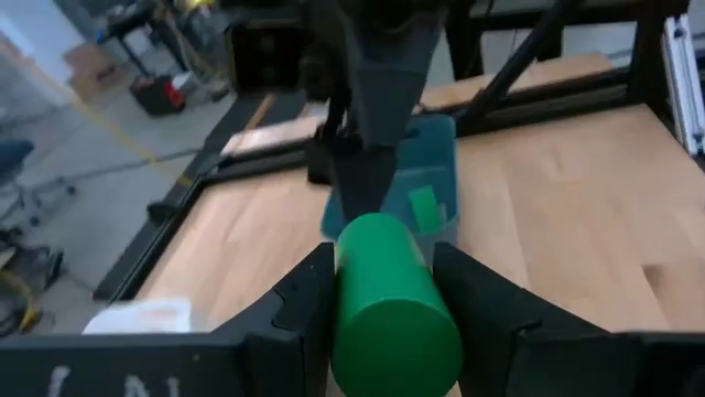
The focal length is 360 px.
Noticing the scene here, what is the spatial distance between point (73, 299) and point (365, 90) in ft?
8.815

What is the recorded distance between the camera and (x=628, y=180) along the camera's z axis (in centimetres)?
38.4

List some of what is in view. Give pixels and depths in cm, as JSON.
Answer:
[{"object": "green cylinder block", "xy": [392, 303], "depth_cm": 7.1}, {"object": "teal tray", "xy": [442, 154], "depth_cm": 48.2}]

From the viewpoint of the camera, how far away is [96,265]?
2.317 metres

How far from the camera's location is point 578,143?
1.467ft

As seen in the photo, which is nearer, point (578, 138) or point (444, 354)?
point (444, 354)

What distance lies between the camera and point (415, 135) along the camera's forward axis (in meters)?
0.478

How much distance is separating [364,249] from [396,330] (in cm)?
3.0

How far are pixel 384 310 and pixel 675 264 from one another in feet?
1.182

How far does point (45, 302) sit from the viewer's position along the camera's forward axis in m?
2.190

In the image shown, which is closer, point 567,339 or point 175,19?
point 567,339

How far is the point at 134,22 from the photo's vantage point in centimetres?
396.7

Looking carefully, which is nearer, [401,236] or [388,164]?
[401,236]

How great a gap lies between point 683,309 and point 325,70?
0.330m

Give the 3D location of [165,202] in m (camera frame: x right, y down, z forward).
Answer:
(-0.341, 0.001, 0.639)

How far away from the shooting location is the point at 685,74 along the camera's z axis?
1.259 feet

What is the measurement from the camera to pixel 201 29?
14.872 ft

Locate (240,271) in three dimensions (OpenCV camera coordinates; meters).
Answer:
(-0.158, 0.096, 0.492)
